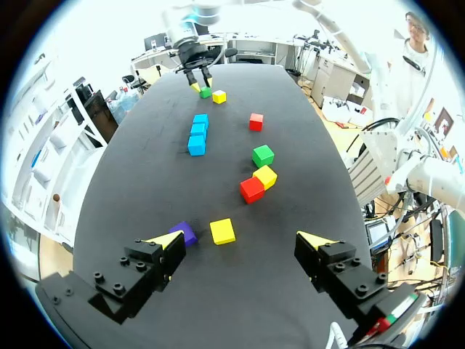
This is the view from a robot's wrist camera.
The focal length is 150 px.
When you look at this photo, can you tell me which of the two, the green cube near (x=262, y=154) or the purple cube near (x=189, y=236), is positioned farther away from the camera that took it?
green cube

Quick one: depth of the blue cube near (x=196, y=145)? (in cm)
29.5

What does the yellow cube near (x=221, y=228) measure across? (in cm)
3.0

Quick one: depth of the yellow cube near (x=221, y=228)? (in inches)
8.3

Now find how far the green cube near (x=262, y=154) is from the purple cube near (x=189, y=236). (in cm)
19.0

